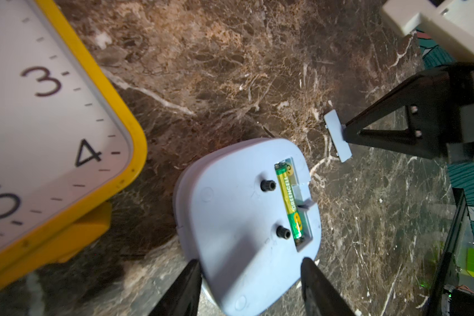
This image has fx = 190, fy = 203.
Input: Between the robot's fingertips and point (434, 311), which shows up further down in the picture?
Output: Point (434, 311)
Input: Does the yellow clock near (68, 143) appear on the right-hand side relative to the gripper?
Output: Nope
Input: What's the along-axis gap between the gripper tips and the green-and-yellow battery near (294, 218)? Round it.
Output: 0.03 meters
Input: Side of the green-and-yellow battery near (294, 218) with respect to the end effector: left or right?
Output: Right
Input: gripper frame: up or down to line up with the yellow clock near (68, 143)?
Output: Up
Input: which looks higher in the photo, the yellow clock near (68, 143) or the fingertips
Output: The yellow clock near (68, 143)
